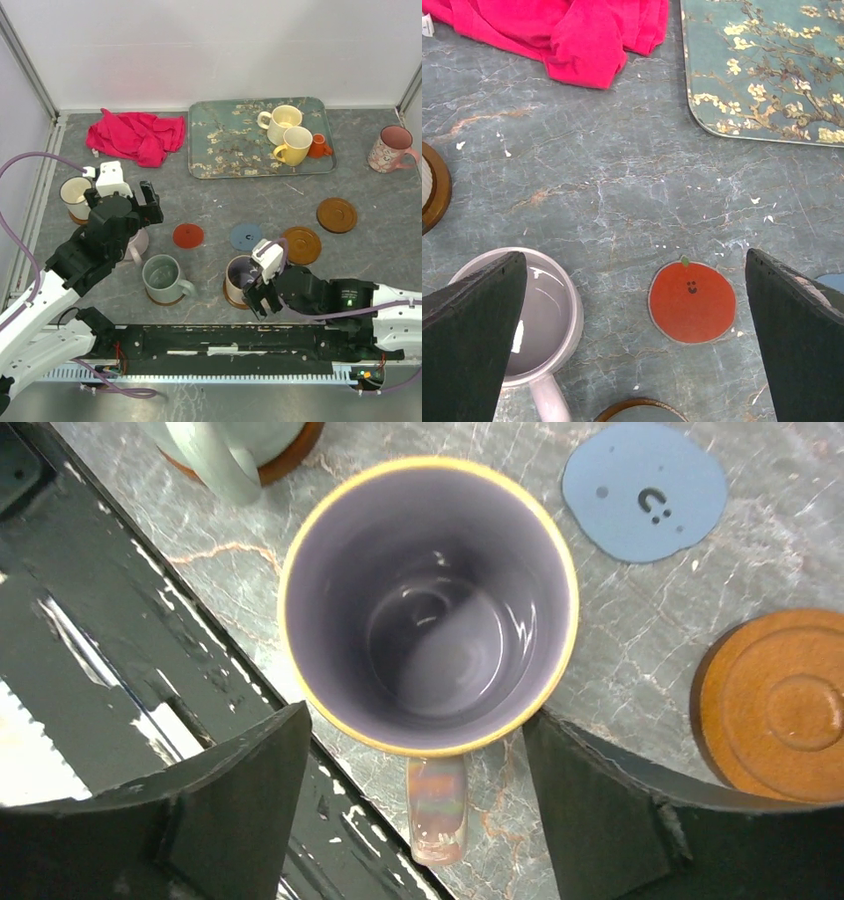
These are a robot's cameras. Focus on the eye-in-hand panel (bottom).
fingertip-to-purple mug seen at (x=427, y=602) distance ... 6.1 cm
